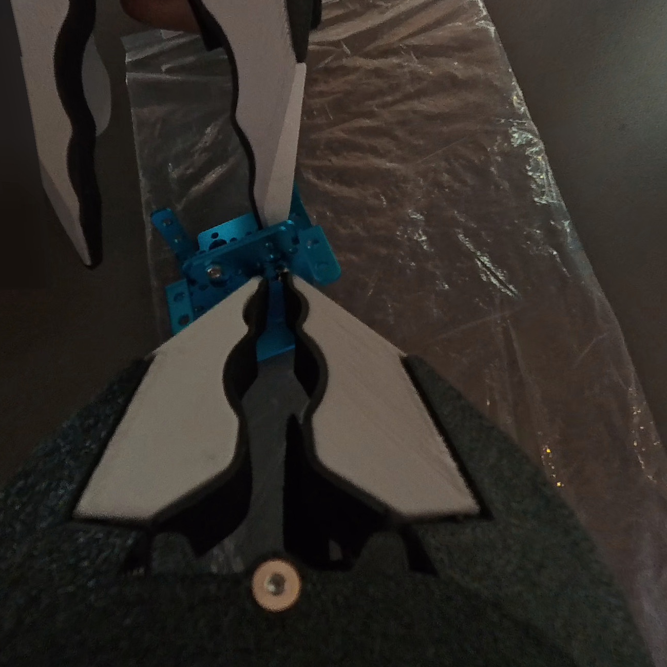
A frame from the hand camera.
Could you check which is nearer to the camera, the point at [279, 299] or the point at [498, 65]?
[1] the point at [279, 299] [2] the point at [498, 65]
Answer: [1]
Could you tell me how far apart the point at [498, 65] and the point at [567, 59] really are?
[1] 0.059 m [2] 0.114 m [3] 0.030 m [4] 0.220 m
Answer: [3]
Which one is farther, camera-wise: the point at [274, 525] or the point at [211, 122]?
[1] the point at [274, 525] [2] the point at [211, 122]
Answer: [2]
For this image, is the point at [149, 433] less than 0.1 m away from the camera?
[1] Yes [2] No
Answer: [1]
Estimate the distance from the camera to the point at [567, 59].
[1] 0.082 m [2] 0.128 m [3] 0.200 m [4] 0.312 m
Answer: [3]
depth of the point at [422, 39]
[1] 0.200 m [2] 0.306 m
Answer: [1]
how far is the point at [274, 525] from the point at [149, 433] in real life
[1] 0.094 m [2] 0.192 m
Answer: [1]
